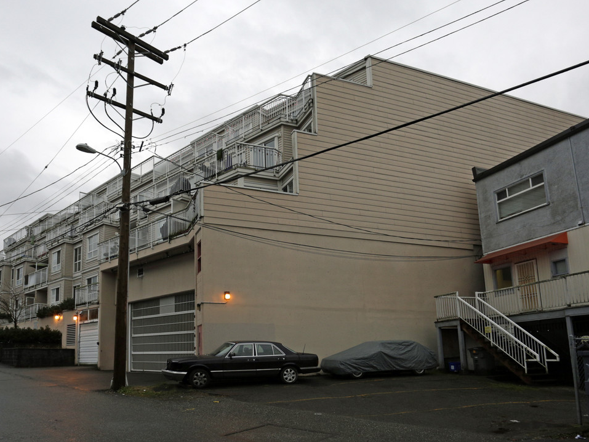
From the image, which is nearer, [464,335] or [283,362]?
[283,362]

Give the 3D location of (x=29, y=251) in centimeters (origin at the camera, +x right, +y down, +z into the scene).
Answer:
(-2364, 271, 4869)

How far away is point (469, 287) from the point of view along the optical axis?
24.4m

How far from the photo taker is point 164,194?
2806 cm

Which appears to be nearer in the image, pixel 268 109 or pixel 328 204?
pixel 328 204

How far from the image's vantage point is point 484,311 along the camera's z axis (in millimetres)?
19668

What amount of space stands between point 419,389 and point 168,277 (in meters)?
11.8

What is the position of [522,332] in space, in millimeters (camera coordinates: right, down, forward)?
(6901, 3358, 16779)

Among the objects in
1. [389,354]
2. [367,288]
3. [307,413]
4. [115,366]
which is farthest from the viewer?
[367,288]

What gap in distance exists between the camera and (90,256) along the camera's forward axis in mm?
37885

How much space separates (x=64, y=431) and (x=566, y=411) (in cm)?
977

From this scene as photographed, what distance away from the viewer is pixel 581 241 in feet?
57.4

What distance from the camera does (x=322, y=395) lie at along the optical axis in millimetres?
14054

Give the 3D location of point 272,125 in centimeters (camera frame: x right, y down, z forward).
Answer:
(-101, -446, 2585)

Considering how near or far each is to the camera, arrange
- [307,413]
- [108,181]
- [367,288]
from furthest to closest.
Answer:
1. [108,181]
2. [367,288]
3. [307,413]

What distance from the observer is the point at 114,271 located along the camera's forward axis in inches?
1039

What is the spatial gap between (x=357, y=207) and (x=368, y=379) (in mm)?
7608

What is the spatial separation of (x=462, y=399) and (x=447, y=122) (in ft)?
51.8

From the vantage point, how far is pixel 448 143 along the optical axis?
25.6 meters

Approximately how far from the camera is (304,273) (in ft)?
68.2

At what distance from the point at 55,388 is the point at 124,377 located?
256cm

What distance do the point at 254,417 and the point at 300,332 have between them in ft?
30.9

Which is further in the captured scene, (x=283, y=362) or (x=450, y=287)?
(x=450, y=287)
